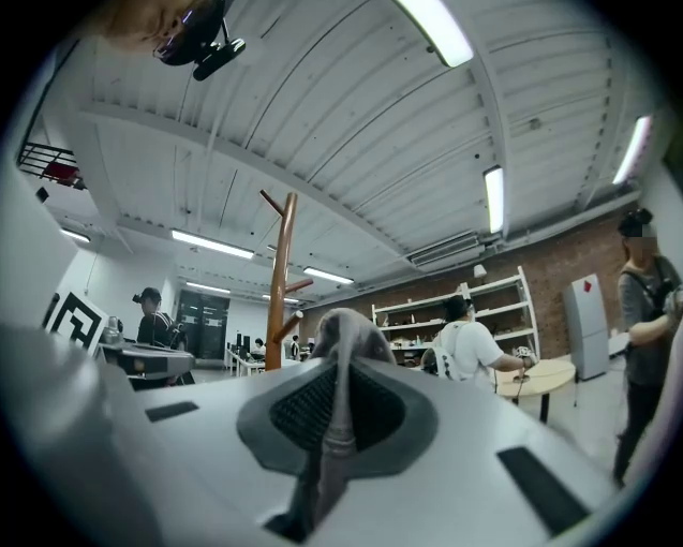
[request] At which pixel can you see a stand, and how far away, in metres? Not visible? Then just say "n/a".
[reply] x=280, y=289, 0.3 m
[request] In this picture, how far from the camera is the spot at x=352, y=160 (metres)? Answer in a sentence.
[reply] That's 1.4 m.
